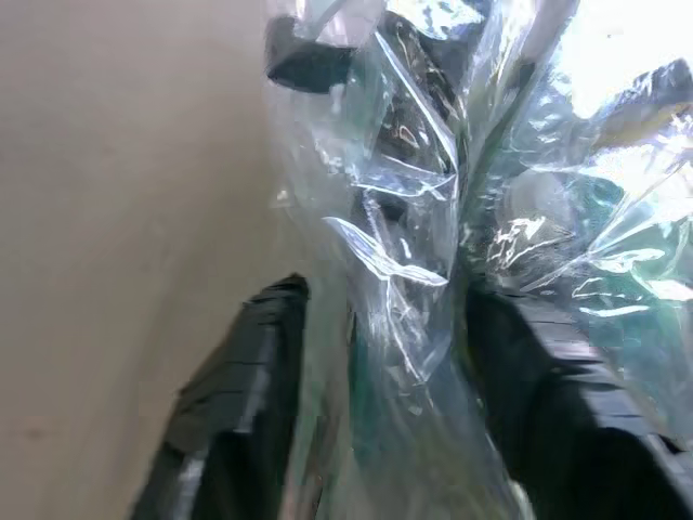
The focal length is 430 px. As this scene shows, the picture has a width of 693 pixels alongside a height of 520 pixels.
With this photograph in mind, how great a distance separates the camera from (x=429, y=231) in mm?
94

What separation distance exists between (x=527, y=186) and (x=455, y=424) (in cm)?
5.6

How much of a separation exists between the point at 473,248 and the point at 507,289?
0.012 meters

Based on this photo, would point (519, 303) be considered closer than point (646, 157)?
Yes

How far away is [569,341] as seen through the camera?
69mm

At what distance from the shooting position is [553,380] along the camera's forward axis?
0.064 m

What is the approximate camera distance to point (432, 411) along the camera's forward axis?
3.45 inches

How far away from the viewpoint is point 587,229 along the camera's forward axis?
0.100 metres

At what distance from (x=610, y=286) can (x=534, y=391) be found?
0.049m

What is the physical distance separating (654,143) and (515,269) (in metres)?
0.057

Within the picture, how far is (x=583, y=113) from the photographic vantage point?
0.343 ft

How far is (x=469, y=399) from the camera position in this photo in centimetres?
8.8

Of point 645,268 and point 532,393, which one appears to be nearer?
point 532,393

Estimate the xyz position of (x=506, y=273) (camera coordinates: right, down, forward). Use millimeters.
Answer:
(36, 2, 93)

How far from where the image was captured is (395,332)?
89mm

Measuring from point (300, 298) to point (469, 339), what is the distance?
3.6 centimetres

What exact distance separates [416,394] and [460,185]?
4.7cm

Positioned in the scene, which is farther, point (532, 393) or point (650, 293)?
point (650, 293)

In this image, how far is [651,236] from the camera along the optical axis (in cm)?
10.2

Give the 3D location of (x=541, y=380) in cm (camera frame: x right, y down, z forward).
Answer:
(3.1, 1.8, 6.6)

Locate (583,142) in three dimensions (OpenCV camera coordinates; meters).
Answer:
(0.059, -0.030, 0.104)
